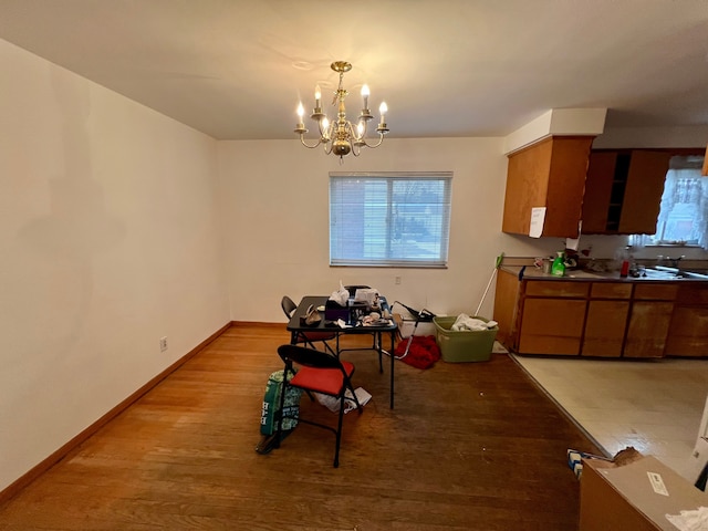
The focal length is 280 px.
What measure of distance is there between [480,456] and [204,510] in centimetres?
164

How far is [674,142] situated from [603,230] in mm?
1232

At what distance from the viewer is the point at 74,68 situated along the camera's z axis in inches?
69.2

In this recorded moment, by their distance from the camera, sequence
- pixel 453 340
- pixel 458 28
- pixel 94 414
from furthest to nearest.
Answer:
pixel 453 340 > pixel 94 414 > pixel 458 28

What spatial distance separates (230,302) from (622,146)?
16.6ft

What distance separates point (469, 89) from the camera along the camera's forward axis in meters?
2.01

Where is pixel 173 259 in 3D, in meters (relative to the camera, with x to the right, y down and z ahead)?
(-1.80, -0.06, 2.76)

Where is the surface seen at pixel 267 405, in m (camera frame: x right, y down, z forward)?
(-0.60, 0.97, 1.92)

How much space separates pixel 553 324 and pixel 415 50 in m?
2.88

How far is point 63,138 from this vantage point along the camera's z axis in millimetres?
1773

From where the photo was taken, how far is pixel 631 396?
2.39 metres

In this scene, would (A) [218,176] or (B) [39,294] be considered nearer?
(B) [39,294]

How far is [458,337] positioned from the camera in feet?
9.51

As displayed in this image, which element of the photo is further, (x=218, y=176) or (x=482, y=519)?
(x=218, y=176)

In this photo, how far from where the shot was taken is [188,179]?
2963 mm

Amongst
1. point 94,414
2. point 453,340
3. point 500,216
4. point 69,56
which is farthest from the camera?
point 500,216

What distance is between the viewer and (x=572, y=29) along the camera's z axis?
4.40 feet

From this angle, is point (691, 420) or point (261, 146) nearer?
point (691, 420)

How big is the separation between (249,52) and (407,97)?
118 cm

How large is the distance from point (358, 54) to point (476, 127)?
1.87 metres

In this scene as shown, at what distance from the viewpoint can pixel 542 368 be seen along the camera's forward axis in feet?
9.27

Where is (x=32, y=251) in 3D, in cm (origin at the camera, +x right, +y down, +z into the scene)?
(-187, -8, 162)

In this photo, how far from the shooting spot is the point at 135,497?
1.53 meters
